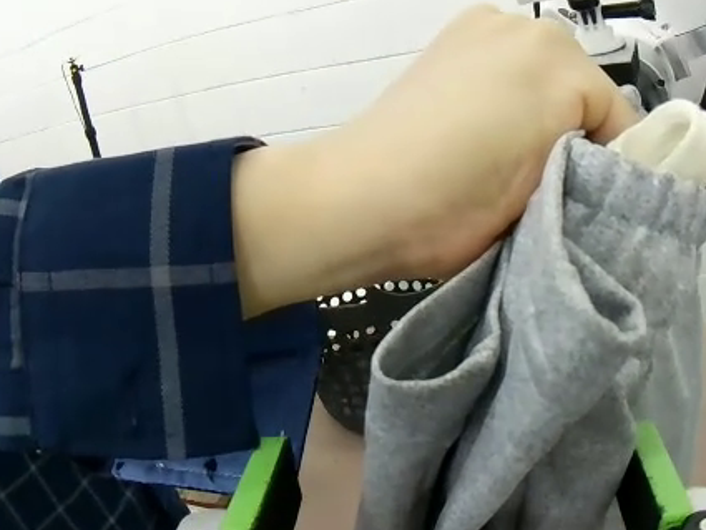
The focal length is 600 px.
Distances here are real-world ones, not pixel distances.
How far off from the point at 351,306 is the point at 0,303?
51.8 cm

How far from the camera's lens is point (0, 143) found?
234.1 cm

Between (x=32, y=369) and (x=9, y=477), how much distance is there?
15.32 inches

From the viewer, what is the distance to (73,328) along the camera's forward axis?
0.178 meters

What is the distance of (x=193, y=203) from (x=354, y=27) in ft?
5.412

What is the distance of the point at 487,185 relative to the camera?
6.45 inches

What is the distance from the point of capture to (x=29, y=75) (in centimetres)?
212.4

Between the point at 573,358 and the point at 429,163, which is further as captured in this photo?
the point at 429,163

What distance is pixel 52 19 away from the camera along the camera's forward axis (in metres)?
1.981

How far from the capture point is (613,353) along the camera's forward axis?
93mm

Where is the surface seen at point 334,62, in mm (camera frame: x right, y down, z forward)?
(-60, -609, 1739)

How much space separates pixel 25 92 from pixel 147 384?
8.154 feet

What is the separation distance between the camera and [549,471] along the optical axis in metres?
0.117

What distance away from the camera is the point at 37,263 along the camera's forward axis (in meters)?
0.175

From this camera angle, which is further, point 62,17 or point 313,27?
point 62,17

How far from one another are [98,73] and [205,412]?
2.176 meters

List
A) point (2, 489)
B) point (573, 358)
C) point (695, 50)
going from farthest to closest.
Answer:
point (2, 489) > point (695, 50) > point (573, 358)

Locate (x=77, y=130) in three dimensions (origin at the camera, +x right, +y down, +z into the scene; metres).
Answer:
(-1.093, -0.518, 2.158)

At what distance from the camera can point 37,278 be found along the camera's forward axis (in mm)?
176

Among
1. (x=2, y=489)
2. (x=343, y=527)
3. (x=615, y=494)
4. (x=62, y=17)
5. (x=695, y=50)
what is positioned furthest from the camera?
(x=62, y=17)

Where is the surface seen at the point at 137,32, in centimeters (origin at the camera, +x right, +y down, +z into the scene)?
(-76.6, -80.3, 190.3)

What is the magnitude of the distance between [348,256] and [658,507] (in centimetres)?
10.9

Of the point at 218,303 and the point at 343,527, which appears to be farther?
the point at 343,527
